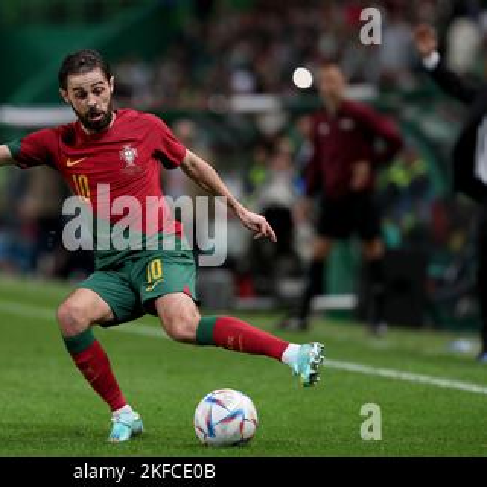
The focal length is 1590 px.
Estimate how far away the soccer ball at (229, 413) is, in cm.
767.6
